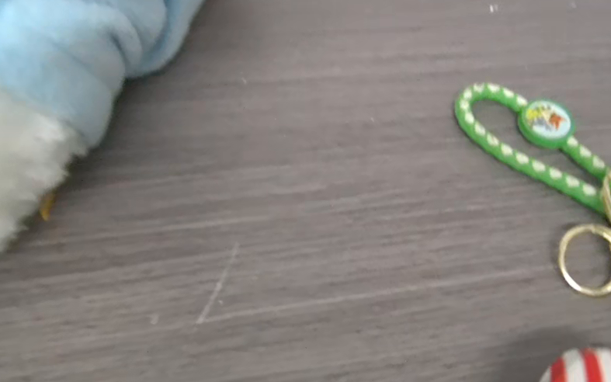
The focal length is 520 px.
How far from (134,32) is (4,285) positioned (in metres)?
0.080

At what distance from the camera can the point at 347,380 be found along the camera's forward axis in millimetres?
145

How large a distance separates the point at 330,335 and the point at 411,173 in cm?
7.0

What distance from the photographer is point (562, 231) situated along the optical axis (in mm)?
183

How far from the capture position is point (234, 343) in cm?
15.1

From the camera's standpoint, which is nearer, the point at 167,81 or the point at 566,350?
the point at 566,350

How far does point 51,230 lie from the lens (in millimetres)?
171

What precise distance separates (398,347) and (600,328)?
6.7cm

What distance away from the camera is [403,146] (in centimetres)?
20.3

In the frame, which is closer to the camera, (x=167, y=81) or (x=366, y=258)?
(x=366, y=258)

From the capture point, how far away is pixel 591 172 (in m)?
0.195

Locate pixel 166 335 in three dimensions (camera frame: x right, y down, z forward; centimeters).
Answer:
(-4.0, 3.9, 15.2)

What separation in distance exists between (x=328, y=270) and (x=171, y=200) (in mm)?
58

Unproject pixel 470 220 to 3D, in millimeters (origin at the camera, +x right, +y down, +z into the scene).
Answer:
(59, 10, 182)

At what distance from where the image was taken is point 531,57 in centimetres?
24.6

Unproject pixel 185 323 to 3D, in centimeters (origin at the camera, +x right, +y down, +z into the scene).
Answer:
(-3.5, 3.7, 15.4)

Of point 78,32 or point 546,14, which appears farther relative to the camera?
point 546,14

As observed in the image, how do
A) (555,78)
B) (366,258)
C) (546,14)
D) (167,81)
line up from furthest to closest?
1. (546,14)
2. (555,78)
3. (167,81)
4. (366,258)

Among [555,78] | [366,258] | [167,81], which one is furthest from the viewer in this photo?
[555,78]

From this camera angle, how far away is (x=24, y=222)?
0.562 feet

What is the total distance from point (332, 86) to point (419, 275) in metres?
0.090

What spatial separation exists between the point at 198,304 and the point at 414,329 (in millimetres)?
66

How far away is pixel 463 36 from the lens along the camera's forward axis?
0.251 metres
